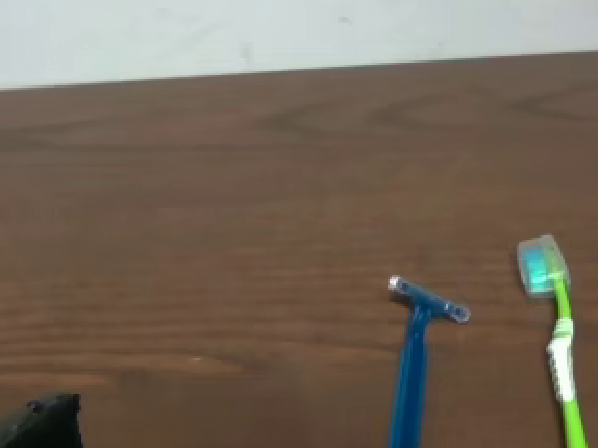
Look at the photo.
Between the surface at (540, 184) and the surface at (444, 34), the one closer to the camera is the surface at (540, 184).
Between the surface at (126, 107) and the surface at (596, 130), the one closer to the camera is the surface at (596, 130).
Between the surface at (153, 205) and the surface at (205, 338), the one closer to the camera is the surface at (205, 338).
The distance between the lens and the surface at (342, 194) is 44.6 cm.
